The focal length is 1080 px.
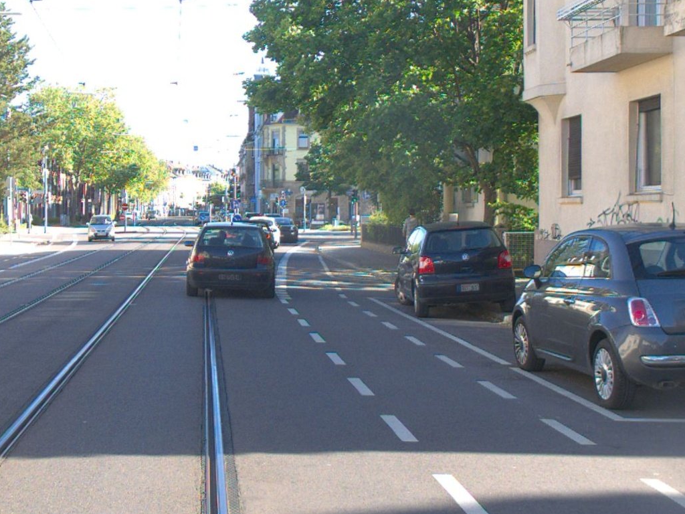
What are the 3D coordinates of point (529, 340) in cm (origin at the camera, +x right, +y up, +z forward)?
(198, -85, 1184)

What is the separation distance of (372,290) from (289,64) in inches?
251

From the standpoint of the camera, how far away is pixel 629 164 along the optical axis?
19.1 metres

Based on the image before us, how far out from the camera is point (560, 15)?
1935 cm

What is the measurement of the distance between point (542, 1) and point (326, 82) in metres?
6.36

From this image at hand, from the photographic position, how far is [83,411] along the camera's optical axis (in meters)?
8.45

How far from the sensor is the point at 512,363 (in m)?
12.2

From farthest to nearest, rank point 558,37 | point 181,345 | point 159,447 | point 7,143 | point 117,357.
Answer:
1. point 7,143
2. point 558,37
3. point 181,345
4. point 117,357
5. point 159,447

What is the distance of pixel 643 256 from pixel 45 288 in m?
15.8

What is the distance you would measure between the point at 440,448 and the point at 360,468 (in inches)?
35.0

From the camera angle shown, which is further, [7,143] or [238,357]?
[7,143]

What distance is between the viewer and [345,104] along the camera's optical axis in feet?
87.7

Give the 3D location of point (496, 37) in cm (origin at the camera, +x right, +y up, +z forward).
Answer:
(350, 475, 2488)

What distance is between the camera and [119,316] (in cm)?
1665

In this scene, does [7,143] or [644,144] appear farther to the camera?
[7,143]

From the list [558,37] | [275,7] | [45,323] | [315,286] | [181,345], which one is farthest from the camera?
[275,7]

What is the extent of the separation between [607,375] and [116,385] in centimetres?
435

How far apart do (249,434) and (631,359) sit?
3389 mm

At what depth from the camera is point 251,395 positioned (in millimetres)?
9353

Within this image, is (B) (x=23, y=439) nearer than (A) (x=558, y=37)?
Yes

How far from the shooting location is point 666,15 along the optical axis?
1830 centimetres

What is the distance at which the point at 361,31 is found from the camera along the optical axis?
26520 mm

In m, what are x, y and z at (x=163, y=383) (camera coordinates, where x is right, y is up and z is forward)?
(-1.63, -1.10, 9.76)
